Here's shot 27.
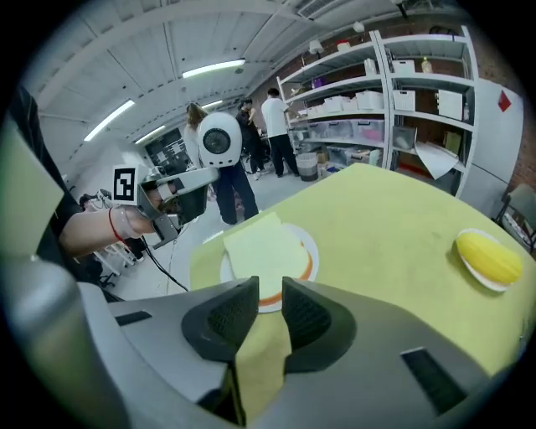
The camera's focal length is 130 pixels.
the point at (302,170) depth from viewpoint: 2036 mm
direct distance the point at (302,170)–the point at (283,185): 489 mm
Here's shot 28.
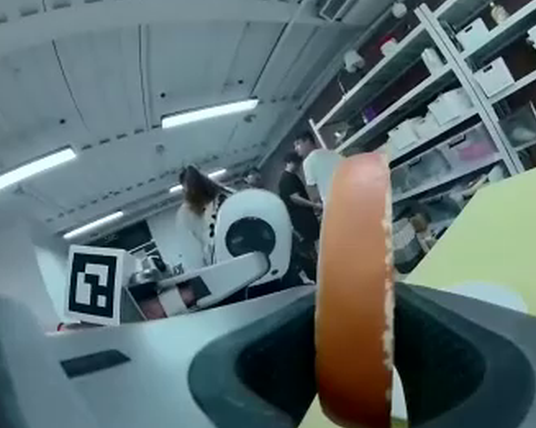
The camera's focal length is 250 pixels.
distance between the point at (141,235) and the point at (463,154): 6732 mm
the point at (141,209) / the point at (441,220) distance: 5753 mm
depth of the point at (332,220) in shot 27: 232 mm
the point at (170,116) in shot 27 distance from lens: 3140 mm
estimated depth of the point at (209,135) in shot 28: 4371 mm
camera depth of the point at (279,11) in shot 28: 1967 mm
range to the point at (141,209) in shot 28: 5676 mm
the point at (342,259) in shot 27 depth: 169 mm
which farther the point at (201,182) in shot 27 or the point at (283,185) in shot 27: The point at (283,185) in shot 27
